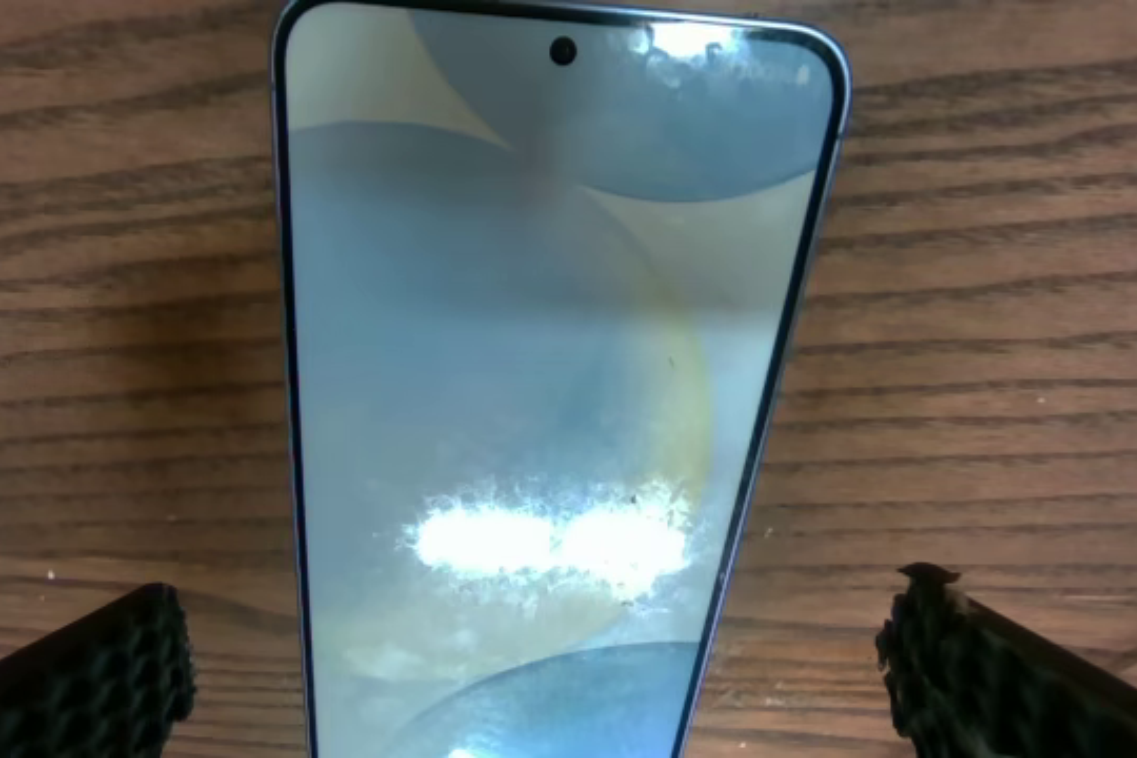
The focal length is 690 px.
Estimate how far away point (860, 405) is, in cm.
11.6
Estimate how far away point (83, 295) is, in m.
0.109
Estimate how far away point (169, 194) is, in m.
0.103
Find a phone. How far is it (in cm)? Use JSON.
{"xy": [554, 165], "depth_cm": 9.4}
